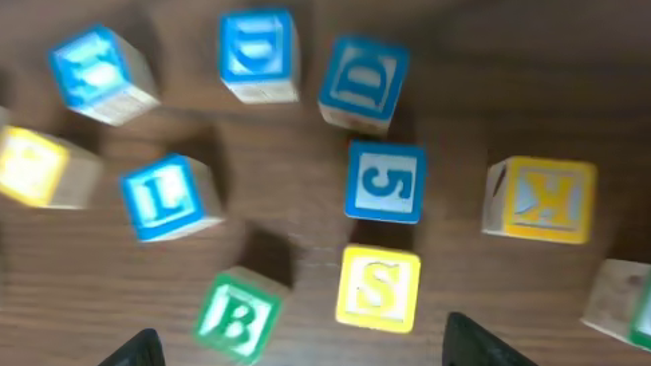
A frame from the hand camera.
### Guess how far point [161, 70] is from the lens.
219 mm

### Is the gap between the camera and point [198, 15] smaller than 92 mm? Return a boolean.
false

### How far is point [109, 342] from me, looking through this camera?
207 mm

